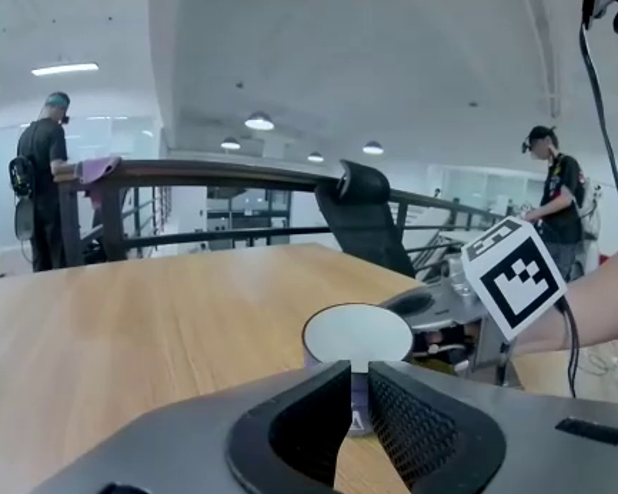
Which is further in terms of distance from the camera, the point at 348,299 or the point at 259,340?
the point at 348,299

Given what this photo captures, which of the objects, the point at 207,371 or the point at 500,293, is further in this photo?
the point at 207,371

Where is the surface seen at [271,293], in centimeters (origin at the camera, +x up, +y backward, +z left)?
(-8.6, -40.4, 7.1)

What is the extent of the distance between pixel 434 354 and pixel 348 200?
712 millimetres

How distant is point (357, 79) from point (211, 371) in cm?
412.8

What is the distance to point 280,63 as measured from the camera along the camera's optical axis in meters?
2.832

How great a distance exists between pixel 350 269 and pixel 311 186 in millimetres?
452

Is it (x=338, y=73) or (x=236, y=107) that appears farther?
(x=236, y=107)

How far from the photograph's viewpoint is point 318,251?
0.714 meters

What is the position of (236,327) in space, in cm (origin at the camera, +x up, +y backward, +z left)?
(-11.2, -29.6, 10.5)

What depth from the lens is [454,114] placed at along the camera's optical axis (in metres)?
3.261

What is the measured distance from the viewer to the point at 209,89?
3.394 m

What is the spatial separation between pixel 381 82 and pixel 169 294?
13.401ft

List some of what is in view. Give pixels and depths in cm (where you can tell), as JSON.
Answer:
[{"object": "cup", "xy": [357, 333]}, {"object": "railing", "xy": [223, 177], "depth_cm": 70.0}]

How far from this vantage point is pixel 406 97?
10.546 feet

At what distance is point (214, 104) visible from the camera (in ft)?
12.814

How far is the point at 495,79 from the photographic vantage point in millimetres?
2039

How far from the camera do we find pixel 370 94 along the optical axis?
3.362 metres
